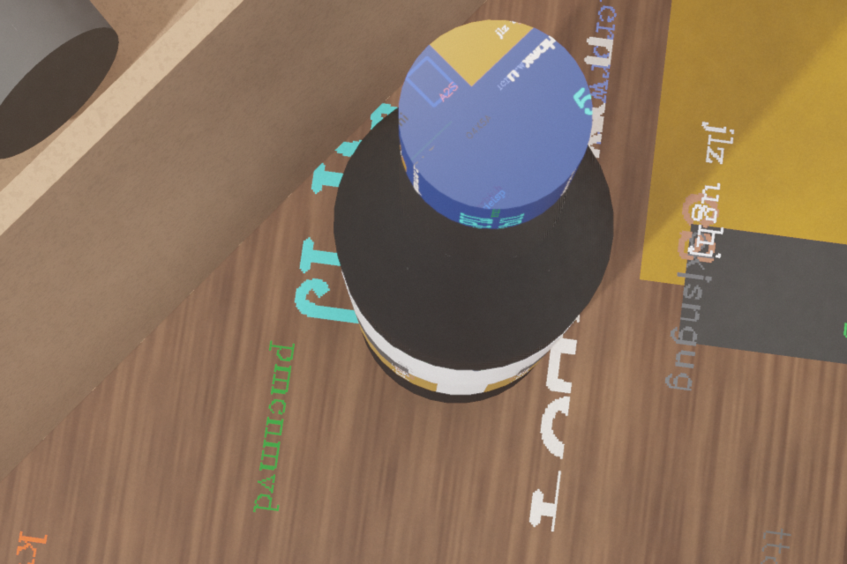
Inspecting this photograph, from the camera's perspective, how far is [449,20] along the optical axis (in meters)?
0.46

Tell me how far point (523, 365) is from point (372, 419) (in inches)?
4.05

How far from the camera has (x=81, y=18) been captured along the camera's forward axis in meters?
0.42

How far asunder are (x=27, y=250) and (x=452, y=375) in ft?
0.34

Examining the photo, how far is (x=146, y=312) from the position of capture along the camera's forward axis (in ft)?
1.44

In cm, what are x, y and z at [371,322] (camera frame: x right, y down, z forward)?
(-1.1, 0.9, 33.9)

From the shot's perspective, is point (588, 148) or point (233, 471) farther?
point (233, 471)

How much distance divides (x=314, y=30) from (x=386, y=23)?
0.05 m

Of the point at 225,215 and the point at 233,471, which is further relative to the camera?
the point at 233,471

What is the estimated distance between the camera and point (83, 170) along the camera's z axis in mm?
305

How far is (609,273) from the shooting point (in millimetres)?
469

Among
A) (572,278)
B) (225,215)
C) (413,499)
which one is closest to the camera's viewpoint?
(572,278)

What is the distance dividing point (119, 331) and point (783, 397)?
19.6 centimetres

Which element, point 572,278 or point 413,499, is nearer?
point 572,278

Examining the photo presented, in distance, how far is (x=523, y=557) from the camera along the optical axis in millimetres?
457

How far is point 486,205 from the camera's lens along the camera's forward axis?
0.24 meters

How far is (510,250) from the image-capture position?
0.28 m

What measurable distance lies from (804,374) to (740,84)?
0.299 feet

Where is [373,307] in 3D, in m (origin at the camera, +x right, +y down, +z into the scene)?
(-0.010, 0.005, 0.324)

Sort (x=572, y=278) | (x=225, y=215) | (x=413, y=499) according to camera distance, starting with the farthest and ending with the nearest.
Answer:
1. (x=413, y=499)
2. (x=225, y=215)
3. (x=572, y=278)

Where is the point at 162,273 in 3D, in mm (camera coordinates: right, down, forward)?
(-71, -2, 420)

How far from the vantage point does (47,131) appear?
0.45 m

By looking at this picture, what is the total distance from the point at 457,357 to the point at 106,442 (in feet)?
0.57
